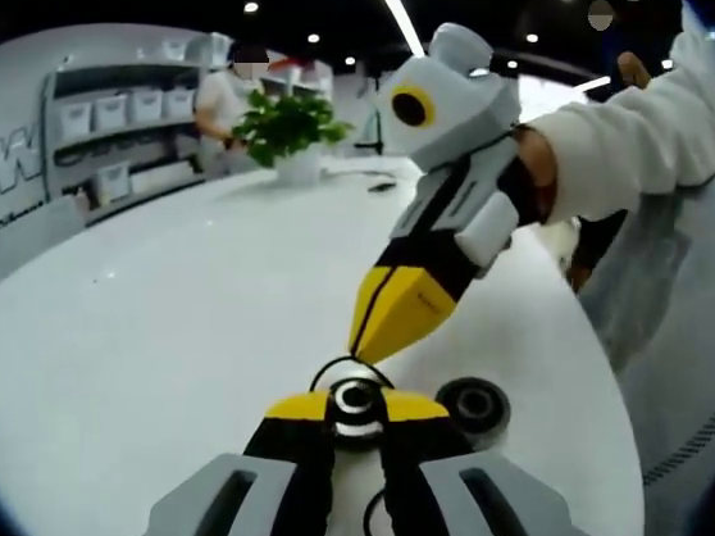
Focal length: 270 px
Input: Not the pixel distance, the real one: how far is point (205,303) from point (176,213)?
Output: 498 millimetres
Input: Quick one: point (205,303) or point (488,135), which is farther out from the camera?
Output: point (205,303)
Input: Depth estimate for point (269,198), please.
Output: 624 millimetres
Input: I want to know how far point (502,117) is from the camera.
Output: 113 millimetres
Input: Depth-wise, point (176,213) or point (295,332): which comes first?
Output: point (295,332)
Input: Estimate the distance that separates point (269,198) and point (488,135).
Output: 586 millimetres
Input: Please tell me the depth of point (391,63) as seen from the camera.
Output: 4244 millimetres
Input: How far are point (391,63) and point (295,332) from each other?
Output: 5782 millimetres
